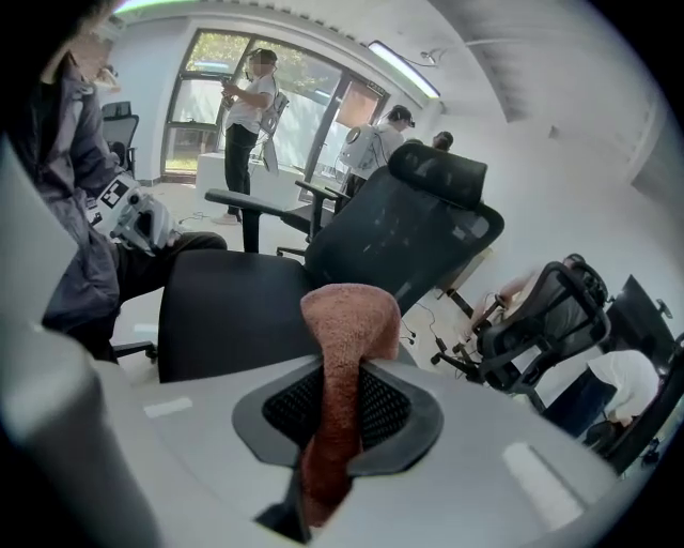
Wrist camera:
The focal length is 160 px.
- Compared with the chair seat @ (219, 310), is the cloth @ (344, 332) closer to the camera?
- yes
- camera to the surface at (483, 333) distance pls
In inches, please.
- 29.2 in
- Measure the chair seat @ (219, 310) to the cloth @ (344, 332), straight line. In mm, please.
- 350 mm
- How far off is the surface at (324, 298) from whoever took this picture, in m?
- 0.111 m
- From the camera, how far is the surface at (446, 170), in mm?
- 411 mm
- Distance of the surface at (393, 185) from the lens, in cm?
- 53.5 cm
